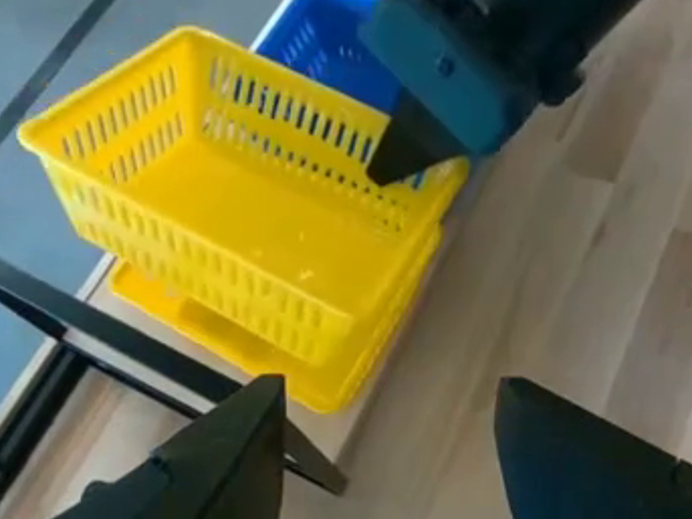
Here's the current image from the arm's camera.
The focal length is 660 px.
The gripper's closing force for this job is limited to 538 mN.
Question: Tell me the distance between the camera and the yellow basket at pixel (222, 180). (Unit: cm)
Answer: 38.6 cm

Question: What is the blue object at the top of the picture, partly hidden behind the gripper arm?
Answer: A blue plastic basket

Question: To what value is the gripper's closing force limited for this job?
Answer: The gripper's closing force is limited to 538 mN.

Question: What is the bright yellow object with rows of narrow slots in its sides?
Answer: It is a plastic basket.

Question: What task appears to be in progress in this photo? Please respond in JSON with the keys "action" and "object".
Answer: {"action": "lifting or stacking", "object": "yellow basket"}

